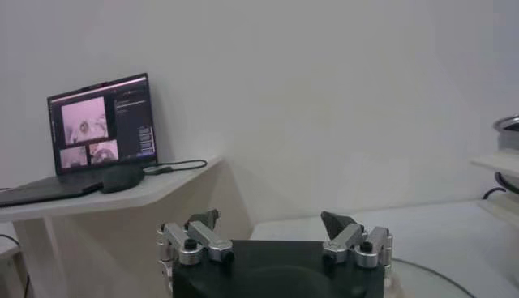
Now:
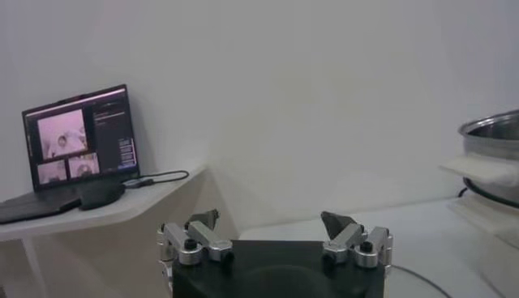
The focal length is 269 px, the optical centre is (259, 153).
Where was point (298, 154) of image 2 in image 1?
[316, 147]
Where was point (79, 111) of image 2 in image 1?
[101, 98]
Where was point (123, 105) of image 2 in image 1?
[144, 94]
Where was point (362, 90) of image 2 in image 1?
[385, 83]
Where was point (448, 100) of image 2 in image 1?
[478, 96]
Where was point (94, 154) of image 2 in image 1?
[114, 141]
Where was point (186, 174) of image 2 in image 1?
[205, 163]
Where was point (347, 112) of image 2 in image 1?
[369, 107]
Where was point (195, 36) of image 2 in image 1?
[216, 25]
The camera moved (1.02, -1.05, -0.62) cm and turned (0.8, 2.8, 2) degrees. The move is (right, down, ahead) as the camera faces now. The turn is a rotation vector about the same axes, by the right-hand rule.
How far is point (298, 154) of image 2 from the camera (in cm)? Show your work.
In image 1: (316, 147)
Lens distortion: small
Corrected for the turn = (316, 147) rotated by (-0.8, -2.8, -2) degrees = (302, 149)
Shift in y = 149 − 154 = -5 px, too small to triangulate
Estimated depth ≈ 69.6 cm
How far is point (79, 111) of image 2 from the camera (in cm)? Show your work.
In image 1: (101, 98)
Lens distortion: small
Corrected for the turn = (101, 98) rotated by (-0.8, -2.8, -2) degrees = (81, 106)
Shift in y = 106 − 111 = -5 px, too small to triangulate
Estimated depth ≈ 73.7 cm
